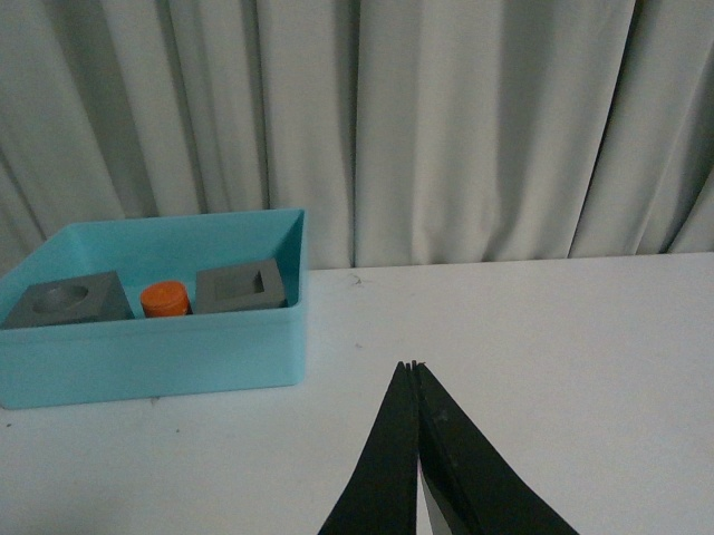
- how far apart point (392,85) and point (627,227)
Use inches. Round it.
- ~16 in
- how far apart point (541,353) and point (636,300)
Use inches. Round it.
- ~7 in
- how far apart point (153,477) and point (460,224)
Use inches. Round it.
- ~19 in
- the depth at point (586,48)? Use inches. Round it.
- 20 in from the camera.
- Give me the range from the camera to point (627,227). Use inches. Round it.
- Depth: 25 in.
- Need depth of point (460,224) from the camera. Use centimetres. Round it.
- Looks like 63 cm.
